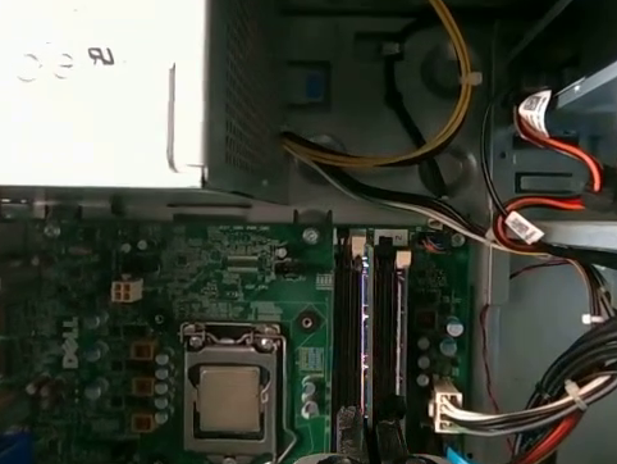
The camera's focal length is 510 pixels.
Comparing how far the silver power supply near (56, 45) and the point at (369, 221) are from the camera, the nearer is the silver power supply near (56, 45).
Comparing how far the point at (254, 198) and the point at (341, 226) are from the camera, the nearer is the point at (254, 198).
Comparing how far the point at (572, 191) and the point at (54, 150) are from the camera, the nearer is the point at (54, 150).
Comparing how far the point at (538, 378) and the point at (192, 55) are from the camera, the nearer is the point at (192, 55).
In camera coordinates, the CPU socket near (231, 400) has a depth of 10.0 in.
The segment joining the silver power supply near (56, 45) and the point at (341, 226) has a length of 6.4 in.
